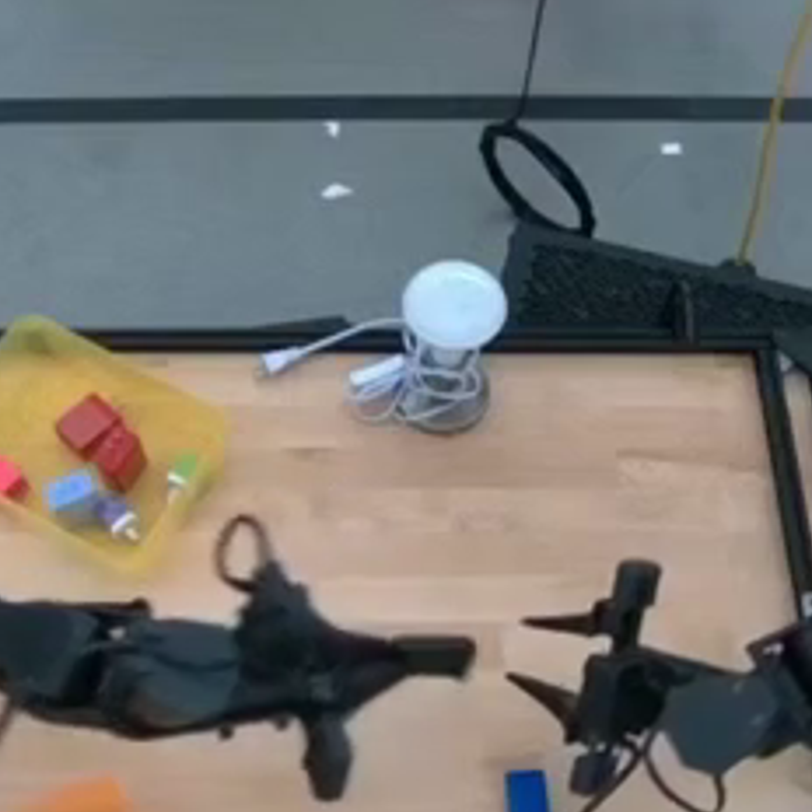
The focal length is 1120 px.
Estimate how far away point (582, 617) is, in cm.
82.8
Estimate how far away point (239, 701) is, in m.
0.753
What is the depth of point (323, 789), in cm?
73.1
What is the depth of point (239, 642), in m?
0.766
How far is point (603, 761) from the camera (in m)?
0.810
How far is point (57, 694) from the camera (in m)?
0.719
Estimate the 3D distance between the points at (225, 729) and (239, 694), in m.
0.041
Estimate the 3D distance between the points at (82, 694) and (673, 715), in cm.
40.8
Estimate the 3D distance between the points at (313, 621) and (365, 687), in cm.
9.2
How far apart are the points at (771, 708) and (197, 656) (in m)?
0.357
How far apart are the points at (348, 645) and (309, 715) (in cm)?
6.5
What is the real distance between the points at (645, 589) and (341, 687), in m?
0.234
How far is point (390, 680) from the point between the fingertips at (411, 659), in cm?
2.7
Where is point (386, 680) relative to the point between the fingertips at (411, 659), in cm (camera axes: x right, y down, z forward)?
-1.9, 1.2, -2.1
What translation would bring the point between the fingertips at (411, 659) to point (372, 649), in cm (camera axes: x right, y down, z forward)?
-2.9, -0.9, -0.8
